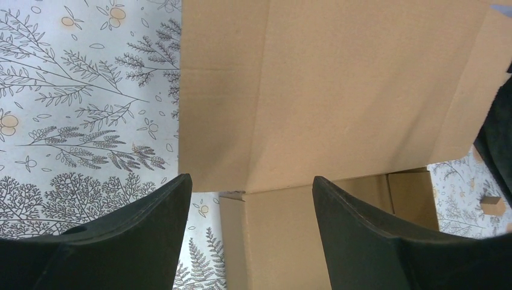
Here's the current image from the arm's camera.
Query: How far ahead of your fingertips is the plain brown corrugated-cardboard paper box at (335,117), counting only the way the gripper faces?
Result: Roughly 8.1 centimetres.
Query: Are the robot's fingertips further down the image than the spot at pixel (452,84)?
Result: Yes.
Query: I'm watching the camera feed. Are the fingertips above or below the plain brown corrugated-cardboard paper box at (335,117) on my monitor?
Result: Below.
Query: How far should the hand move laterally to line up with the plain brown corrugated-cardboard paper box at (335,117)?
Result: 6.9 centimetres to the right.
